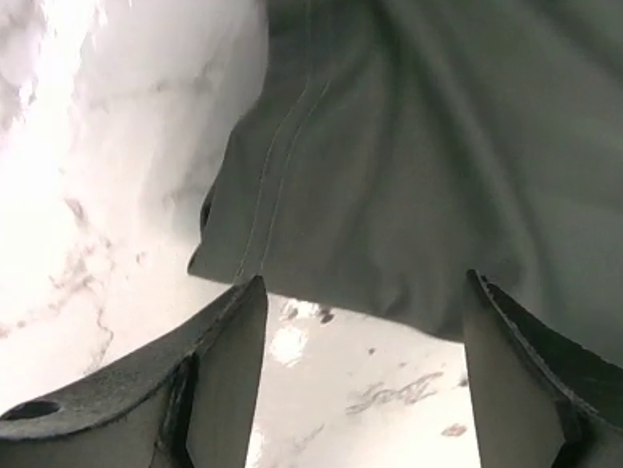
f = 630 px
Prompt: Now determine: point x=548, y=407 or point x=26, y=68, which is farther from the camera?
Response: Point x=26, y=68.

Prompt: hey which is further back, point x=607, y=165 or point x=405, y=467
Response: Point x=405, y=467.

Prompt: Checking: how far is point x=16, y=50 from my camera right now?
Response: Around 17.7cm.

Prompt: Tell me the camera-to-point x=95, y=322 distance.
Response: Around 21.4cm.

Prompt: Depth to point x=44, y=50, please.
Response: Around 17.8cm.

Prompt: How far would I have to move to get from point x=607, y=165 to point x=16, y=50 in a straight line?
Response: Around 17.8cm.

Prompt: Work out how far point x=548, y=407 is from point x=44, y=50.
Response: Around 16.2cm.

